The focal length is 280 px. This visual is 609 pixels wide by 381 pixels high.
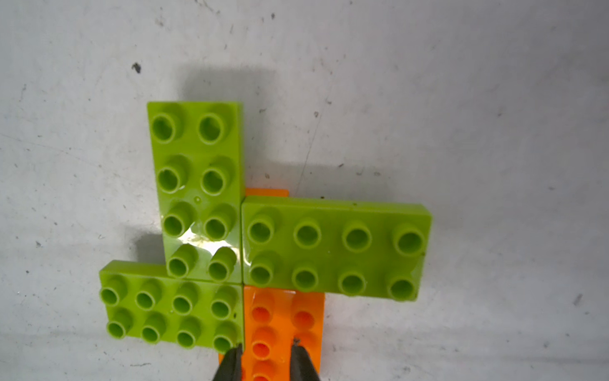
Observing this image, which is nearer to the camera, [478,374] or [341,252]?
[341,252]

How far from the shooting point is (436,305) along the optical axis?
12.7 centimetres

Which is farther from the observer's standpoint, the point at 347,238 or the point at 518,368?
the point at 518,368

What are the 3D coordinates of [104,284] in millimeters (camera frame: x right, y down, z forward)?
(-84, 37, 106)

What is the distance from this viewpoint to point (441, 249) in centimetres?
12.0

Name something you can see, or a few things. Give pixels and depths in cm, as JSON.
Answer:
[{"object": "orange stepped stem", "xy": [280, 342], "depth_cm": 11.3}]

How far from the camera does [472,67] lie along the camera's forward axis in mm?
104

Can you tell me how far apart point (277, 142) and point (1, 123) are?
0.126 m

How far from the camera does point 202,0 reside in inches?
3.89

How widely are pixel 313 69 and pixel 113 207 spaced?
0.104 m

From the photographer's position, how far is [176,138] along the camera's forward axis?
0.294 feet

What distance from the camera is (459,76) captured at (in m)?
0.104

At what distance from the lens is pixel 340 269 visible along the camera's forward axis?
0.328 feet

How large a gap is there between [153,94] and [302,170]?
66mm

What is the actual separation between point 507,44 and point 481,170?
0.038m

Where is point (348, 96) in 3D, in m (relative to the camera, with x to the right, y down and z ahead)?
(0.015, -0.031, 0.106)

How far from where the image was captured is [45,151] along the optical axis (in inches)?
4.47
